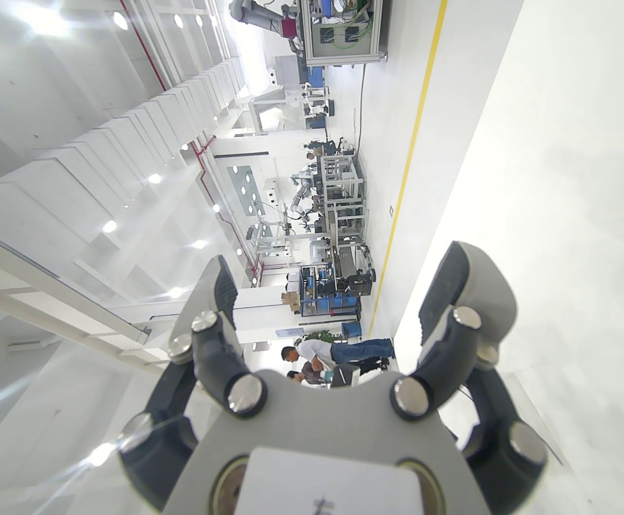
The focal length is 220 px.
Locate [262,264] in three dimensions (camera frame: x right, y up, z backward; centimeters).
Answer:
(-192.6, -64.6, -613.7)

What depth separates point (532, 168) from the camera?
24.0 centimetres

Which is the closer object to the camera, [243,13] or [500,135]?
[500,135]

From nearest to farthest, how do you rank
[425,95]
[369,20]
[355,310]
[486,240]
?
1. [486,240]
2. [425,95]
3. [369,20]
4. [355,310]

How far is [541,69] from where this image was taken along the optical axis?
221 millimetres

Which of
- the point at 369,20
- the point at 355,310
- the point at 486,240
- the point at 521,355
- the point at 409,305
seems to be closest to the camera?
the point at 521,355

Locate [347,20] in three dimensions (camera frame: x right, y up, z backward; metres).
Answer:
(0.177, 2.283, -2.252)

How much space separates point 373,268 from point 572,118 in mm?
3883

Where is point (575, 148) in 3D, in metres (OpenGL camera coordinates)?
(0.223, 0.085, -0.198)

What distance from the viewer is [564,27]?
19.6cm

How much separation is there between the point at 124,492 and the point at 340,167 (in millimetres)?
6249

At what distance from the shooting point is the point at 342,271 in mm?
4483

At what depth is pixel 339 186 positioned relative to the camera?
4.22 metres

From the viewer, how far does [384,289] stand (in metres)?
3.33

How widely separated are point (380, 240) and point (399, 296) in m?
0.97

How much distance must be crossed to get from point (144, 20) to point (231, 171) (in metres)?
2.88

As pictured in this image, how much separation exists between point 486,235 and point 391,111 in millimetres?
2590

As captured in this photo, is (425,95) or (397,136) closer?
(425,95)

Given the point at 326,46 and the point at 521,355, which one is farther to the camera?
the point at 326,46

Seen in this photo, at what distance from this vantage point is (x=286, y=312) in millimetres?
4890

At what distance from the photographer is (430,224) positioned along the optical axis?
1782mm

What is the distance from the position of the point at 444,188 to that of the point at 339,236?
3154mm

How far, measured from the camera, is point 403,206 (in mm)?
2309
